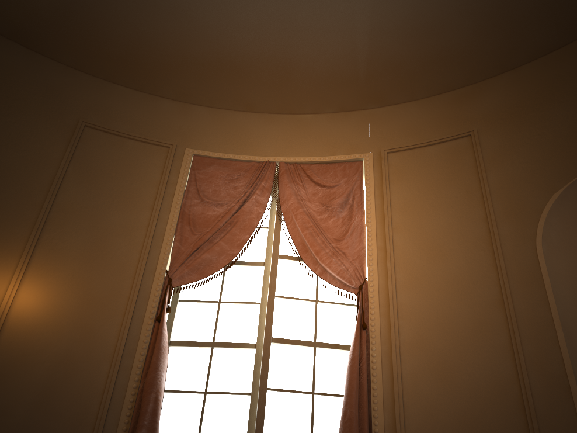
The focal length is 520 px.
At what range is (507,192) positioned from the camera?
129 inches

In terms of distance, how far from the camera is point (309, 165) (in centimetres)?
400

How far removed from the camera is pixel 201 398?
3128 mm

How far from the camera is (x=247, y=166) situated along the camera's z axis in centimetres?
400

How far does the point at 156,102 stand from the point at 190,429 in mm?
2529

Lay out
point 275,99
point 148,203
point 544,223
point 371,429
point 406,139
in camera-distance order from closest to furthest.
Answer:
point 371,429, point 544,223, point 148,203, point 406,139, point 275,99

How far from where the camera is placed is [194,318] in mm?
3455

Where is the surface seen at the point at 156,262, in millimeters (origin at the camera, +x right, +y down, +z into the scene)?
(-856, 298, 3406)

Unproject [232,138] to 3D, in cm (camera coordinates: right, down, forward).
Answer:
(-44, -62, 416)

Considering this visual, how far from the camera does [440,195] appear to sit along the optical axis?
349cm

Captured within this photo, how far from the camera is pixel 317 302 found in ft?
11.2

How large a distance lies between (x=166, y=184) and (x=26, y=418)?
5.69 feet

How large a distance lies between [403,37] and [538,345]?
7.43ft

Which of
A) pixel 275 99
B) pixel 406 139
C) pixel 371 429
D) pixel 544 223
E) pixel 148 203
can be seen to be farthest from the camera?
pixel 275 99

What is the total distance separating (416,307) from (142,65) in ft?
8.91

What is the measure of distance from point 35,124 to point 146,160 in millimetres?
764

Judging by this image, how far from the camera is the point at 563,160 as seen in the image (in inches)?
125

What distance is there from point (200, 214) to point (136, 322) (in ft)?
2.91

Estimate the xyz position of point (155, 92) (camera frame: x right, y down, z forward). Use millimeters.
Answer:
(-1063, -991, 4259)

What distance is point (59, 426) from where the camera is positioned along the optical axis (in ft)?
8.92

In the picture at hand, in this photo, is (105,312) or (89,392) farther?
(105,312)

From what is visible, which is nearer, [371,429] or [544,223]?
[371,429]

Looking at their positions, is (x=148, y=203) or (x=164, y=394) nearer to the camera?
(x=164, y=394)
